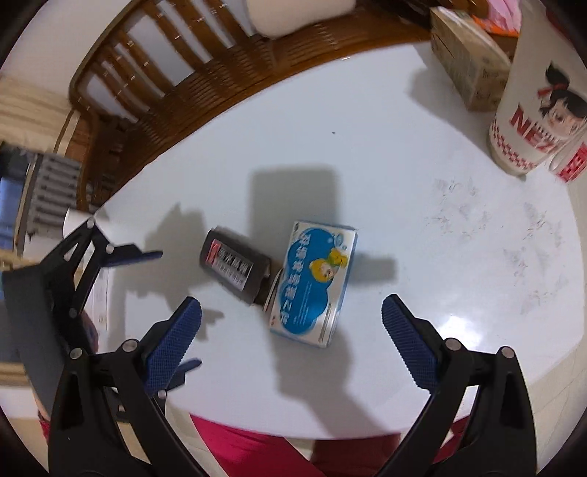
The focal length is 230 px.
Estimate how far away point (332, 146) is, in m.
0.235
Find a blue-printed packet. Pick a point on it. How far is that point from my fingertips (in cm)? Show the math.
Where the fingertips would meet: pixel (295, 298), depth ≈ 12.9 cm
Blue-printed packet: pixel (318, 259), depth ≈ 20.0 cm
Ahead = object depth − fingertip depth = 20.0 − 12.9 = 7.1 cm
Right of the fingertips ≈ 2.1 cm
Down from the fingertips ≈ -1.6 cm
Distance = √(ahead² + right² + down²) = √(7.1² + 2.1² + (-1.6)²) = 7.6 cm
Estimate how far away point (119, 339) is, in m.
0.356
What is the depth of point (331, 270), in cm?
19.4
